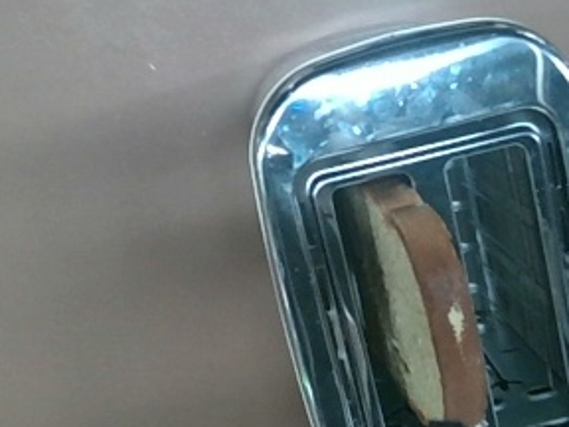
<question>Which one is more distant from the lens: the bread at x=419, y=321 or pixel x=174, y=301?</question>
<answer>Pixel x=174, y=301.</answer>
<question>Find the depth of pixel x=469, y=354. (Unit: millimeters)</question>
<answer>About 304 millimeters.</answer>
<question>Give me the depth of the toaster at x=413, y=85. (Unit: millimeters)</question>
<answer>About 330 millimeters.</answer>
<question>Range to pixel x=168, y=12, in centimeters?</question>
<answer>About 49.7 centimeters.</answer>
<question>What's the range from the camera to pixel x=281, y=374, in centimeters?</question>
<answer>About 55.4 centimeters.</answer>
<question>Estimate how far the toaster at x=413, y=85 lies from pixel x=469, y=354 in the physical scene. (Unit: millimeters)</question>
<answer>About 114 millimeters.</answer>
